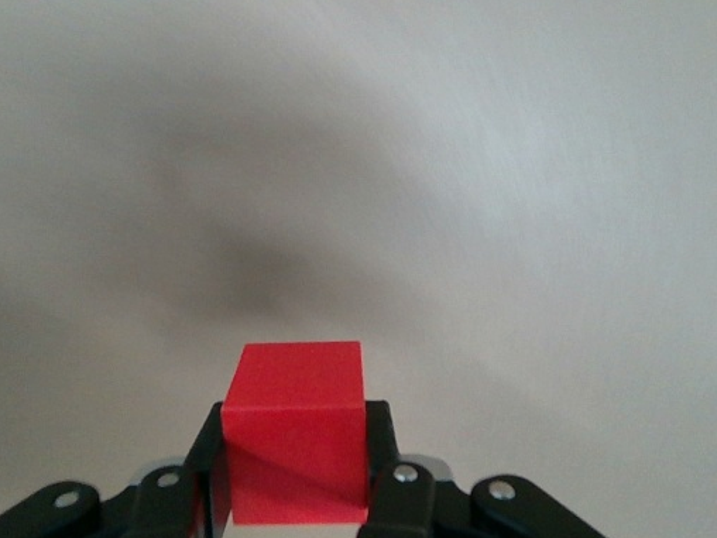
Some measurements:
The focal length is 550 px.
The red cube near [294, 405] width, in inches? 1.3 inches
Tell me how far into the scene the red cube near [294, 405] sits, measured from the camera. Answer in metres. The camera is 0.123 metres from the red cube near [294, 405].
